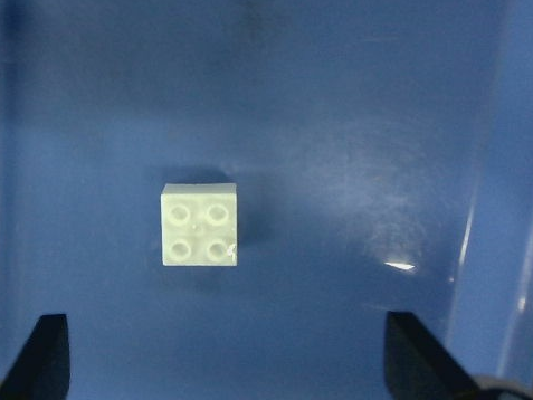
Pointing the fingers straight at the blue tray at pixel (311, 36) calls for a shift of 4.9 cm to the right and 9.5 cm up.
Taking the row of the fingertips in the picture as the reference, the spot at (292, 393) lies below it.
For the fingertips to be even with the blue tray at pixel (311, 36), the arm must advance 10.8 cm.
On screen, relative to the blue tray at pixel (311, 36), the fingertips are lower.
